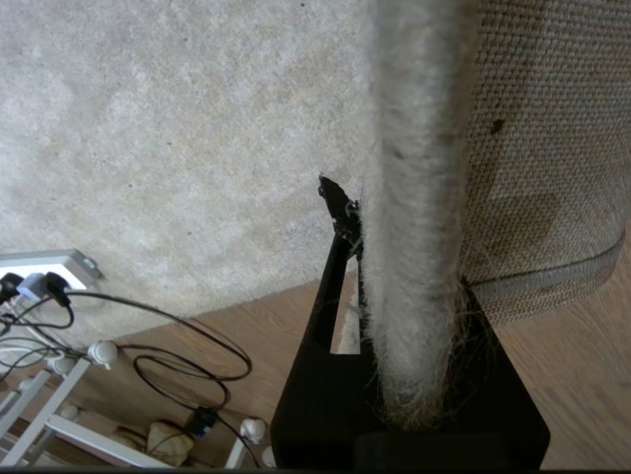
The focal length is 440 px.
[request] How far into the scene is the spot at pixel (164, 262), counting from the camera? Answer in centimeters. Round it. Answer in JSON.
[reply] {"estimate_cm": 60}
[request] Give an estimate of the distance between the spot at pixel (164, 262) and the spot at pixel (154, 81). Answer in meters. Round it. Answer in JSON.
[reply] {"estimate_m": 0.27}
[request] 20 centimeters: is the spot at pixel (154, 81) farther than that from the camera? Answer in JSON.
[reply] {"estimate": true}
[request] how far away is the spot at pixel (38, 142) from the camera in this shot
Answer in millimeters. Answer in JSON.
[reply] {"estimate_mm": 499}
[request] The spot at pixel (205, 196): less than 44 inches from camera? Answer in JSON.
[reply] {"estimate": true}
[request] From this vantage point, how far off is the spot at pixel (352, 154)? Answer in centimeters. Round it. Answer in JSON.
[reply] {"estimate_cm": 38}
